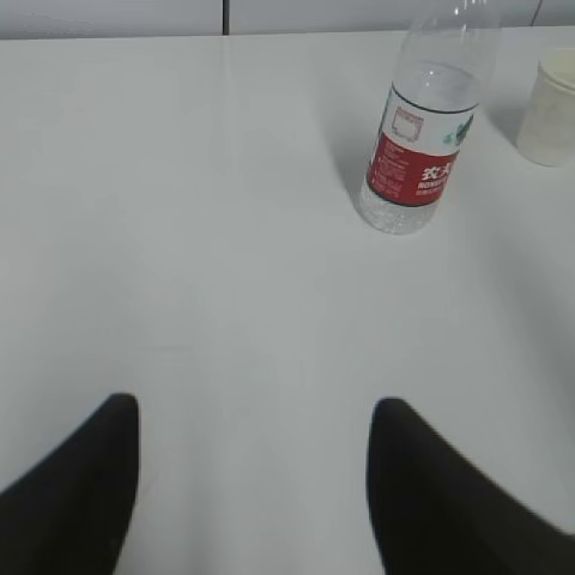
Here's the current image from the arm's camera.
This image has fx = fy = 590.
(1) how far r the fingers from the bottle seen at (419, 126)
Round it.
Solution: Measured at the fingertips, my distance to the bottle seen at (419, 126) is 14 inches.
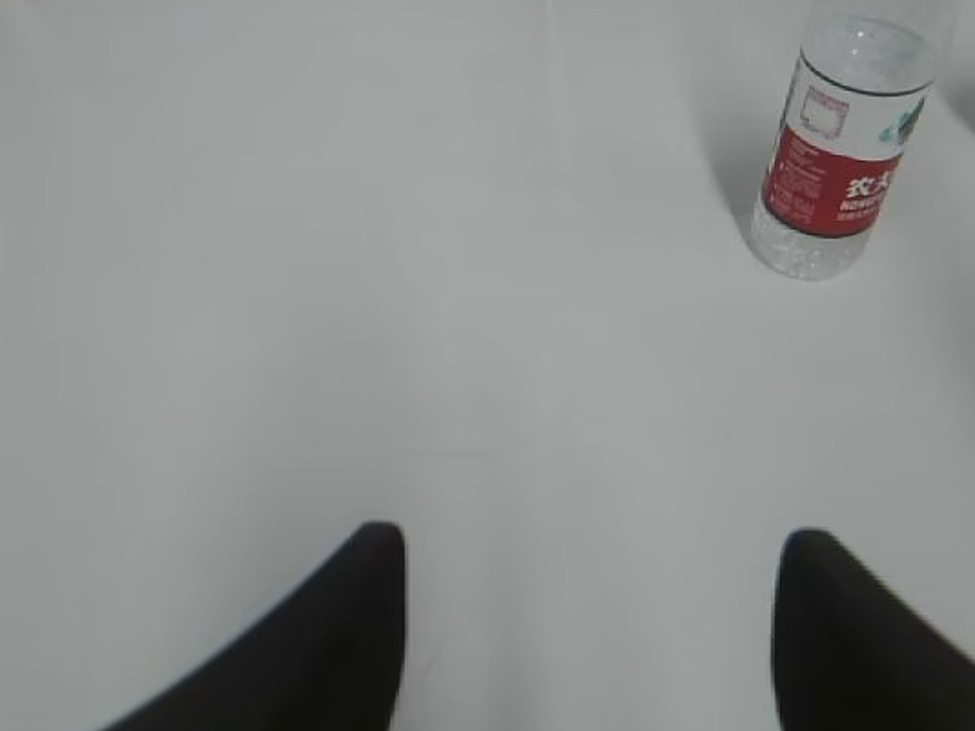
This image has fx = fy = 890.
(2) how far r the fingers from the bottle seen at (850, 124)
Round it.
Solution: Measured at the fingertips, my distance to the bottle seen at (850, 124) is 14 inches.
